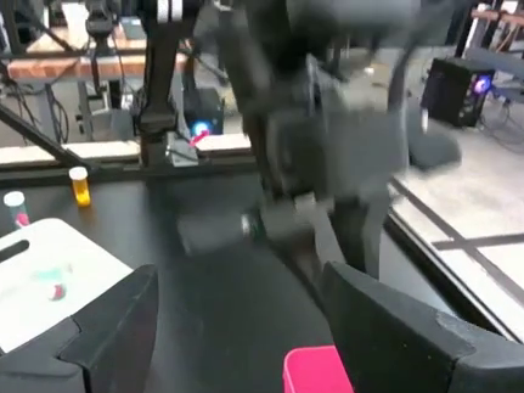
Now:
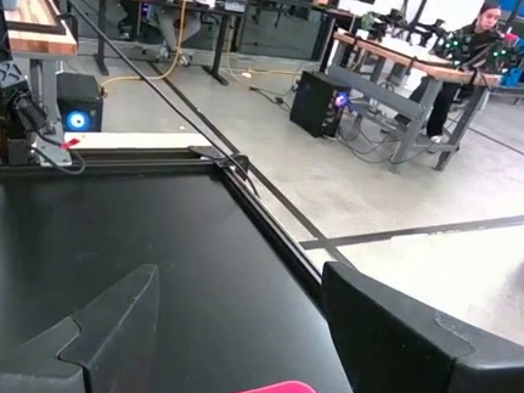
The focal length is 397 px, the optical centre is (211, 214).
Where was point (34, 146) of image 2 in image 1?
[169, 148]
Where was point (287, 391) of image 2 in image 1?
hidden
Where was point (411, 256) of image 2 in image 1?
out of view
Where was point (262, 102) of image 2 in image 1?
hidden
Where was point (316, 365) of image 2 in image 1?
hidden
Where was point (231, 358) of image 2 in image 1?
hidden
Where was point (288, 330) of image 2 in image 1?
hidden
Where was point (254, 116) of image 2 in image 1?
hidden
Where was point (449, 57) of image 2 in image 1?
out of view
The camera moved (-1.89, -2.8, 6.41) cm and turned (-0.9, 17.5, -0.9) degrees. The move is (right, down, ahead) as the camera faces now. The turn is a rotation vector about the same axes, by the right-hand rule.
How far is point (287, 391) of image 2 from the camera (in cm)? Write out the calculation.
Match in image 1: hidden, so can't triangulate
Estimated depth: about 32.6 cm
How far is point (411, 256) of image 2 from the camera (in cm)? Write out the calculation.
Match in image 1: out of view, so can't triangulate
Estimated depth: about 209.9 cm
